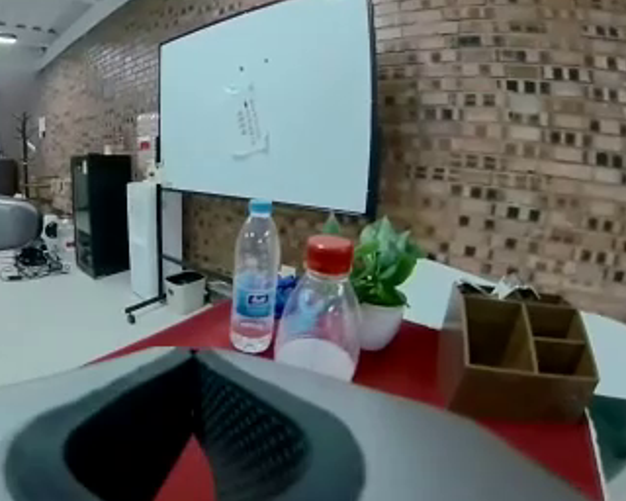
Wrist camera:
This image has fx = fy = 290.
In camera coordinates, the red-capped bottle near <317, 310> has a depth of 0.23 metres.
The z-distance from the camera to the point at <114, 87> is 2.01 metres.
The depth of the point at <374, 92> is 1.04 metres.
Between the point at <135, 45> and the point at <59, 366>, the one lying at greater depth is the point at <135, 45>.
